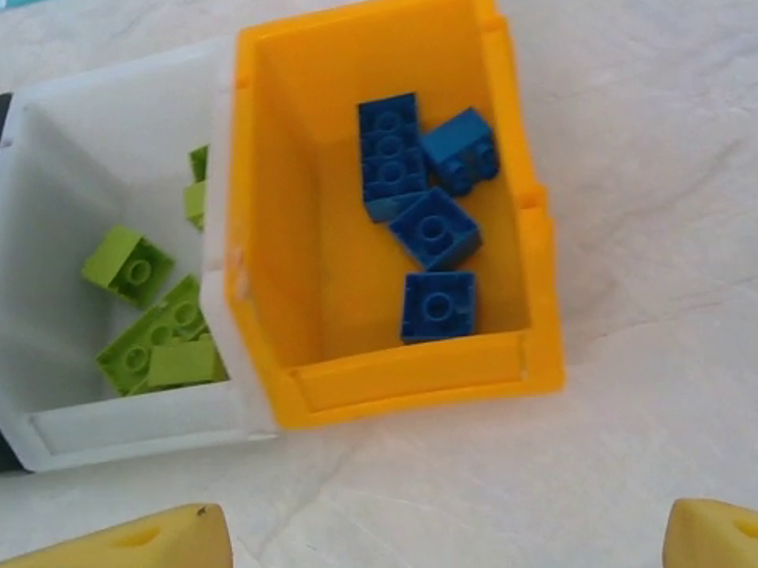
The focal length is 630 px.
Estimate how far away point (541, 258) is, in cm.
22.4
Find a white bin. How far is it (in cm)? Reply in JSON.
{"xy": [97, 142], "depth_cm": 33.7}
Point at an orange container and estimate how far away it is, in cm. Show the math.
Location: (316, 274)
Edges: (351, 5), (410, 408)
Size in the image = sqrt((410 - 351)^2 + (408 - 5)^2) = 407 px
Real size: about 18.1 cm
Depth = focal length * real size / size in the image = 630 * 18.1 / 407 = 28.0 cm
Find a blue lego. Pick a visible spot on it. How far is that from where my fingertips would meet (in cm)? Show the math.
Where the fingertips would meet: pixel (445, 535), depth: about 9.3 cm
Blue lego: pixel (436, 298), depth: about 27.8 cm
Ahead = object depth - fingertip depth = 27.8 - 9.3 = 18.5 cm
Right of the fingertips: about -0.1 cm
Down from the fingertips: about -3.4 cm
Straight-line distance = sqrt(ahead^2 + right^2 + down^2) = sqrt(18.5^2 + (-0.1)^2 + (-3.4)^2) = 18.8 cm
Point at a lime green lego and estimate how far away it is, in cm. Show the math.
Location: (129, 266)
Edges: (98, 247), (161, 285)
Size in the image = sqrt((161 - 98)^2 + (285 - 247)^2) = 74 px
Real size: about 3.6 cm
Depth = focal length * real size / size in the image = 630 * 3.6 / 74 = 30.6 cm
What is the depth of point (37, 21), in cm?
46.3
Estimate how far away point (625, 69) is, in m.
0.337
